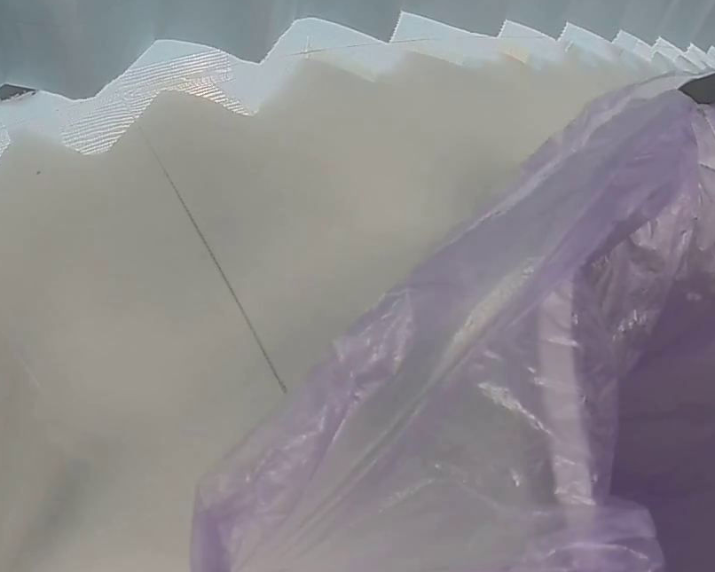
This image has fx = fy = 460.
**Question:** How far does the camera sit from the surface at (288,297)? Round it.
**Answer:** Roughly 0.40 metres from the viewpoint.

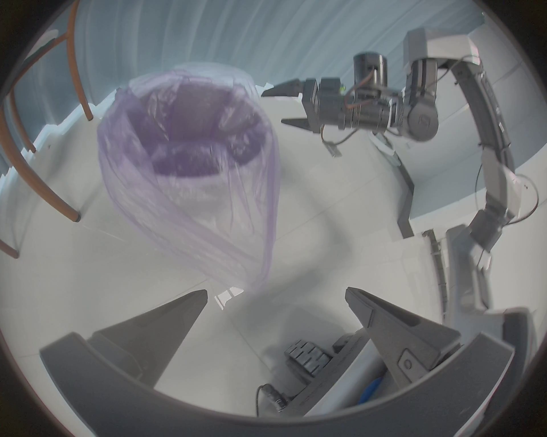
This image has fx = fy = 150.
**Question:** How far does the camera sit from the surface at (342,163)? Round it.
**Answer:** Roughly 0.77 metres from the viewpoint.

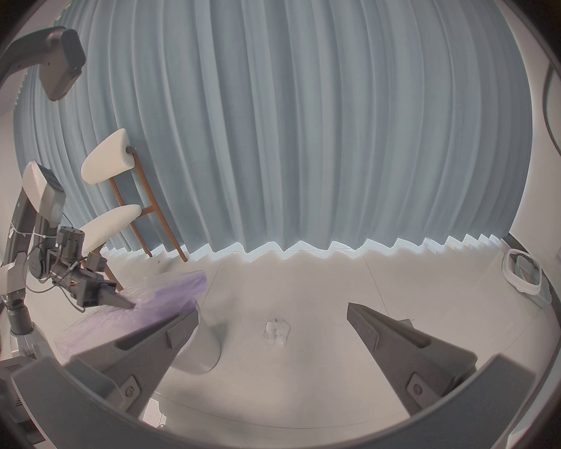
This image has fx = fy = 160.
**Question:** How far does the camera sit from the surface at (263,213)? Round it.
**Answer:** Roughly 0.87 metres from the viewpoint.

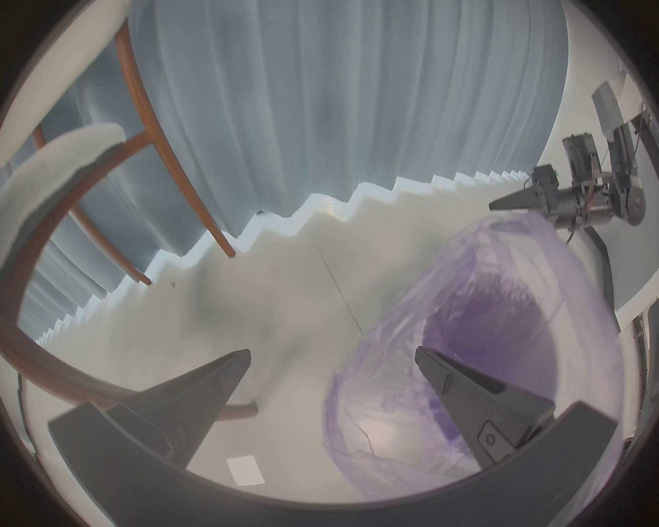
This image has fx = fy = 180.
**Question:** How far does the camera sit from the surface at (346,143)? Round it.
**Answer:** Roughly 0.44 metres from the viewpoint.

